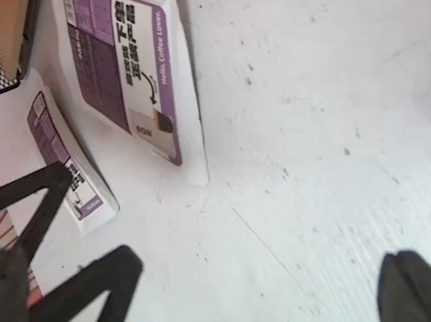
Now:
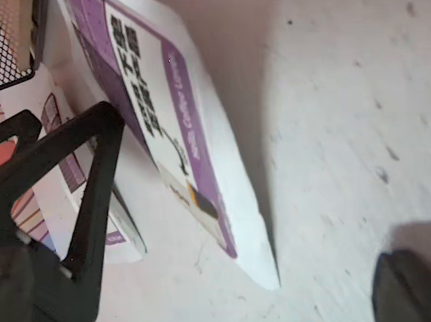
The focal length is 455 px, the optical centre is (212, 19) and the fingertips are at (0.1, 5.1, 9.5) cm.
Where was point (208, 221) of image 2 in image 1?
[164, 140]
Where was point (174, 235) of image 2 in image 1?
[140, 180]
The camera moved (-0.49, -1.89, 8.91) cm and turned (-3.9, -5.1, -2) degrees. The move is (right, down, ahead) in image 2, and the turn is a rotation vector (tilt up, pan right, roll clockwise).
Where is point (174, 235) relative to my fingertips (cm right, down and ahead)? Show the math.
Same point in image 1: (140, 180)
Lens distortion: small
Without the rotation = (140, 180) rotated by (3.9, 5.1, 2) degrees = (177, 143)
Parallax in y = 143 - 235 = -92 px
Pixels from centre = 143 - 19 = 124 px
Depth = (focal length · move down - pixels from centre · move ahead) / parallax = (455 · (-1.89) - 124 · 8.91) / (-92) = (-859.95 - 1104.84) / (-92) = -1964.79 / (-92) = 21.4 cm
Right of the camera ≈ -1.8 cm
Down from the camera ≈ 9.4 cm
From the fingertips = (right, down, depth) - fingertips = (-1.8, 9.4, 21.4) - (0.1, 5.1, 9.5) = (-1.9, 4.3, 11.9) cm
Would the fingertips close on that exact spot? no
